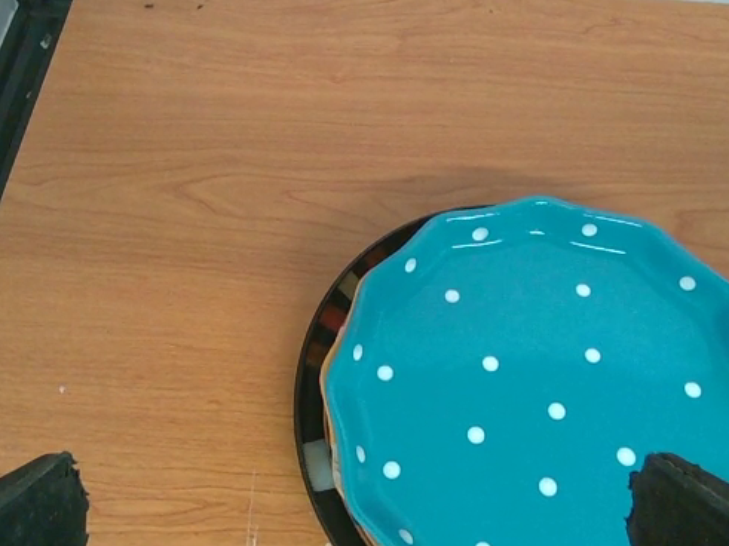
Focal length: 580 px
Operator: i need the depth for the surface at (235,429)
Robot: Around 30.0 cm.
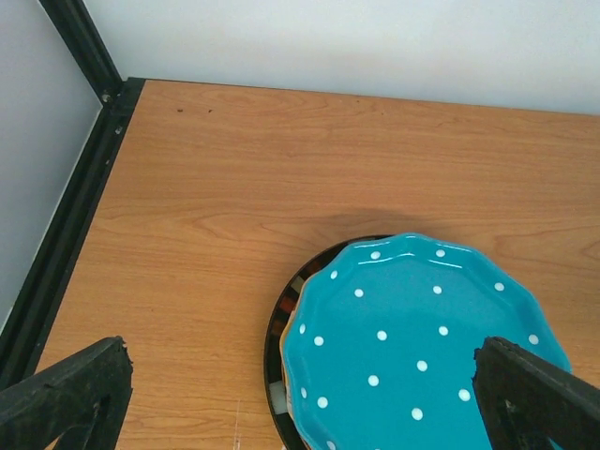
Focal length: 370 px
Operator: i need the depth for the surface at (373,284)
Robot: Around 29.9 cm.
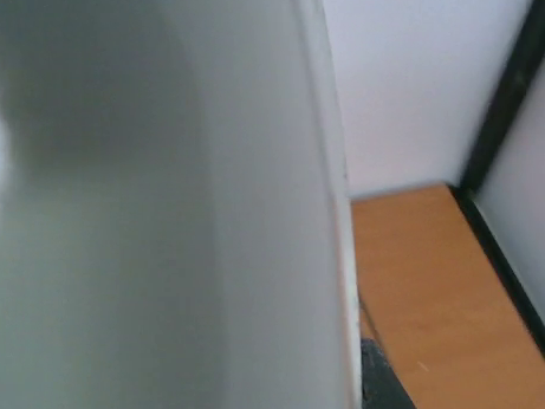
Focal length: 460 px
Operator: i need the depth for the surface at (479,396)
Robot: Around 47.5 cm.
